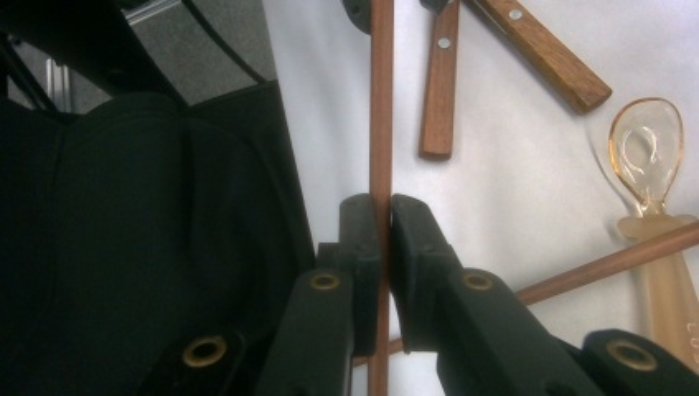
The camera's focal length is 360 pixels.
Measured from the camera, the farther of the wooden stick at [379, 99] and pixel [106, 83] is pixel [106, 83].
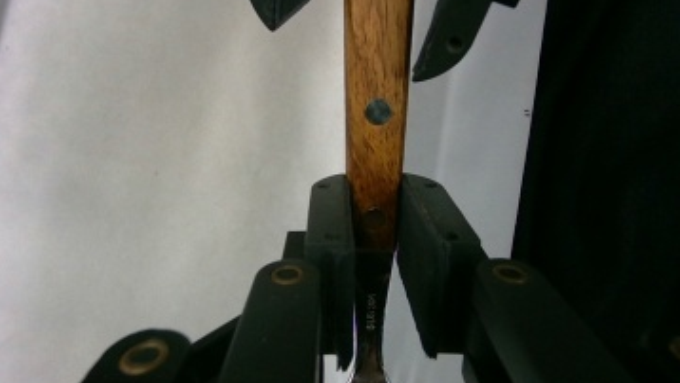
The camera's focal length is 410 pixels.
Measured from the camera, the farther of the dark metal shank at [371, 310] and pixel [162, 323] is pixel [162, 323].
